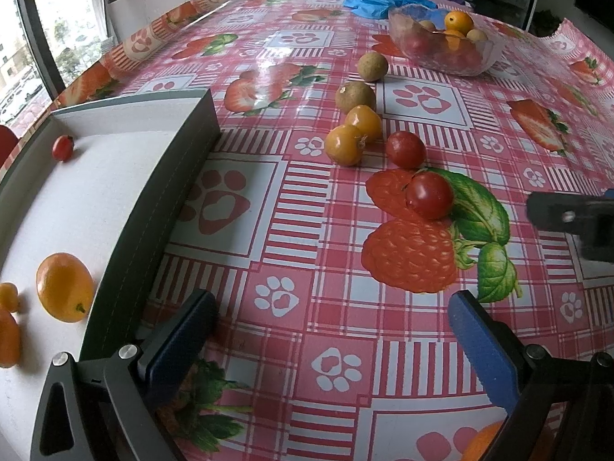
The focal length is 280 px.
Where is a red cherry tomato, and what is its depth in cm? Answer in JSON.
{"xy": [403, 147], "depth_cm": 14.8}
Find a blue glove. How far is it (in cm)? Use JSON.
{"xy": [373, 3], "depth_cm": 34.4}
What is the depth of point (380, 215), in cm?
14.0
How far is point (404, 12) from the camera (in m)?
0.247
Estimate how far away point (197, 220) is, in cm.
13.8
